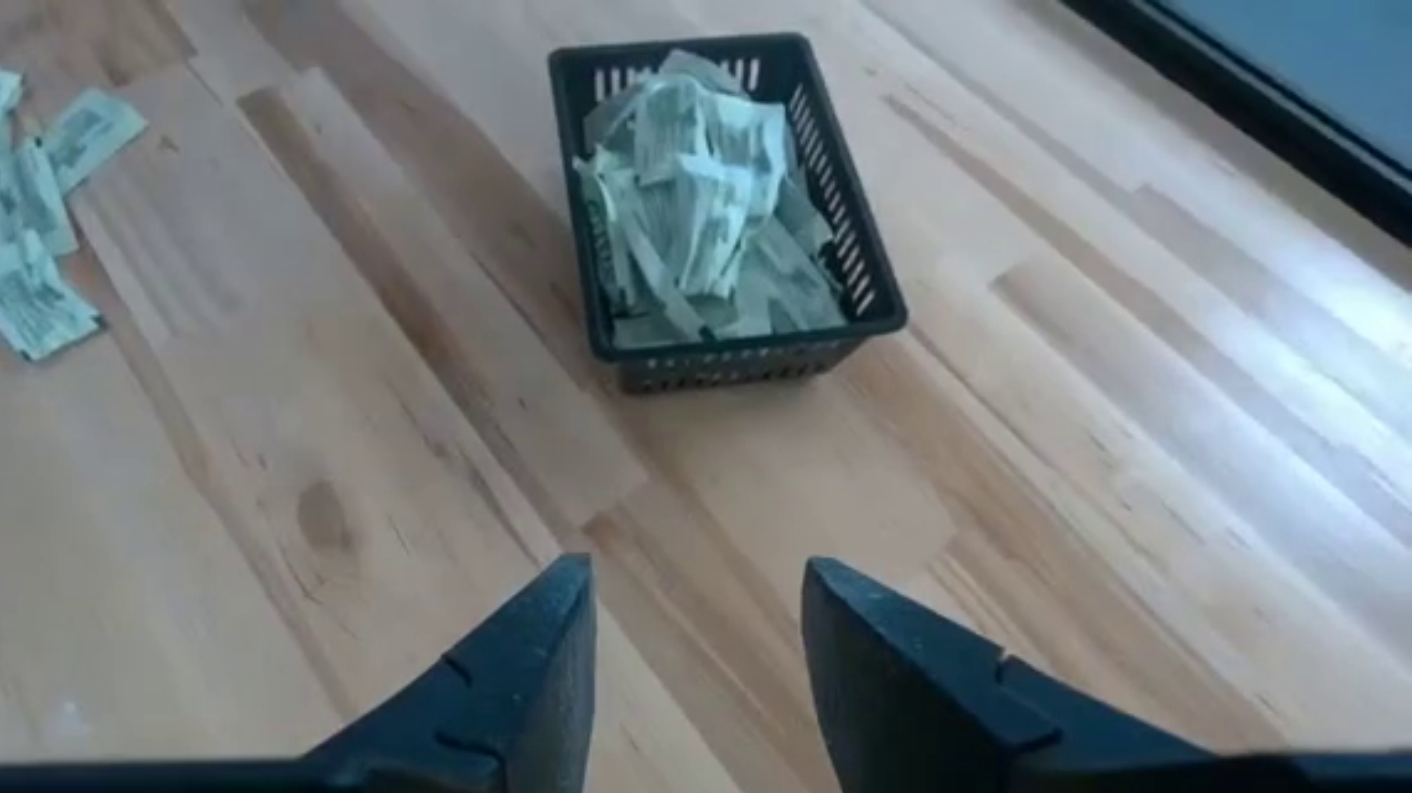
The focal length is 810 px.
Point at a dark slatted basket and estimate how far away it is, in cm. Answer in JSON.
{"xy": [771, 63], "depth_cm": 34.3}
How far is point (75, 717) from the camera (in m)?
0.266
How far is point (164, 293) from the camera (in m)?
0.340
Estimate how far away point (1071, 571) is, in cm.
30.2
